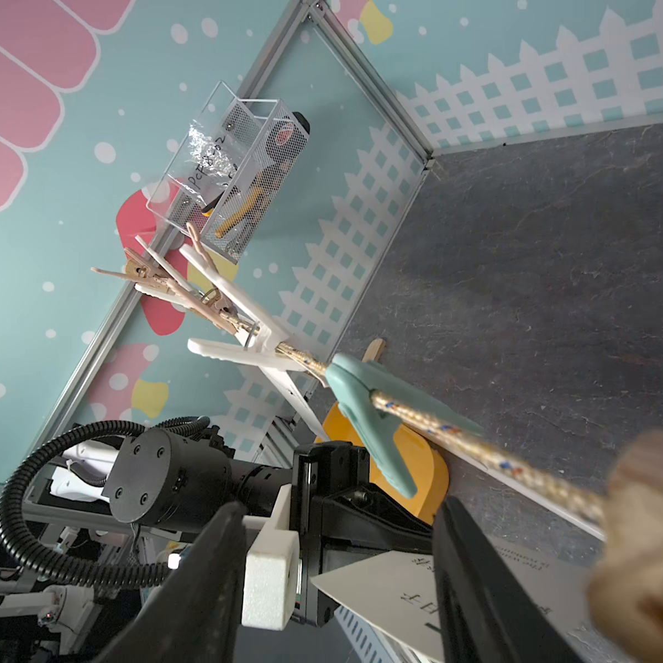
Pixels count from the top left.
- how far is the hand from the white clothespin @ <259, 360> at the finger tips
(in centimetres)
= 9.6
